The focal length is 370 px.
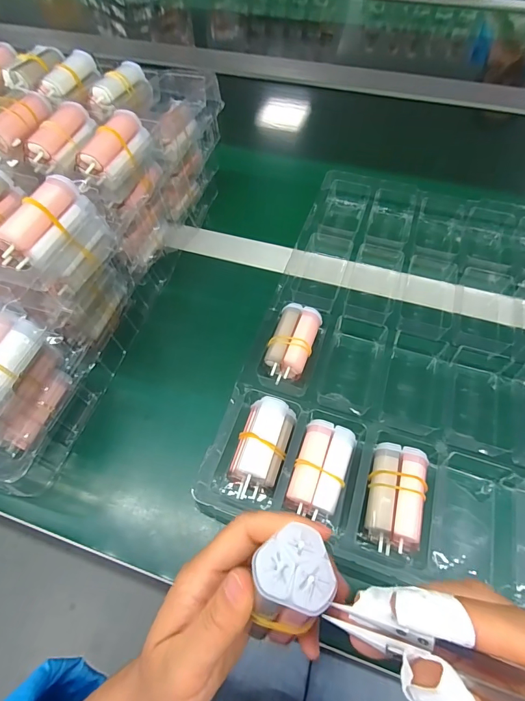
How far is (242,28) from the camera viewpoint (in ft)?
3.25

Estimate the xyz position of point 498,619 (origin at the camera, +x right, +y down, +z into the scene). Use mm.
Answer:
(82, 94, 130)

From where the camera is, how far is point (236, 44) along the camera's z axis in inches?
40.33

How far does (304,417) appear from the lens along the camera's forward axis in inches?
11.42

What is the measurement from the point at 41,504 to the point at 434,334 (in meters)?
0.36

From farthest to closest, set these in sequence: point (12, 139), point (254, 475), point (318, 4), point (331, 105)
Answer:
point (331, 105)
point (318, 4)
point (12, 139)
point (254, 475)

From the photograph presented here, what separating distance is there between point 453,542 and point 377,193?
357 mm

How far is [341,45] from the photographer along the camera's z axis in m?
0.98

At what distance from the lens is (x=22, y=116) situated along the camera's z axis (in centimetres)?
31.2

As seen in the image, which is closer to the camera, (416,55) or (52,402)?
(52,402)

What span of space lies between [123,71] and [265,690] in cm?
58.6

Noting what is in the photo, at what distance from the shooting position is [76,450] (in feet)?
0.98

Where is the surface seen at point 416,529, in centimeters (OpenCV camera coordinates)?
(10.1, 11.7, 24.4)

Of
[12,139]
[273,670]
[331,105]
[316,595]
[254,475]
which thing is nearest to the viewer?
[316,595]

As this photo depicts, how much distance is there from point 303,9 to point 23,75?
2.879ft

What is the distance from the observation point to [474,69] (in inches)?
48.24

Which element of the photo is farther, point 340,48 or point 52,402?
point 340,48

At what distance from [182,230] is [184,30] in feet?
3.36

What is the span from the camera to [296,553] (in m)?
0.17

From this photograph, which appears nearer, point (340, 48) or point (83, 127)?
point (83, 127)

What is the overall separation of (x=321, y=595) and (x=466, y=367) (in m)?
0.25

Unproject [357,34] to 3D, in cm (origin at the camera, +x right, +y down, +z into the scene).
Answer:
(24.1, -80.4, 95.2)

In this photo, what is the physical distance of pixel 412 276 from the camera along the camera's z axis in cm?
39.5
